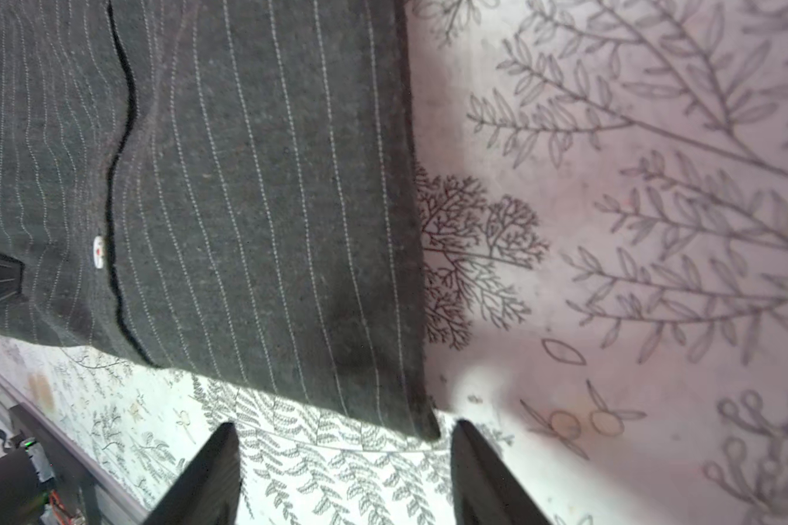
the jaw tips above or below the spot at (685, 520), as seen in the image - Above.
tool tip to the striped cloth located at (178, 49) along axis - 5.2cm.
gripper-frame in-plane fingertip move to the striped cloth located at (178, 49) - 4.3cm left and 7.9cm up.
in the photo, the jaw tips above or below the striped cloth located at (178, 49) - Below.
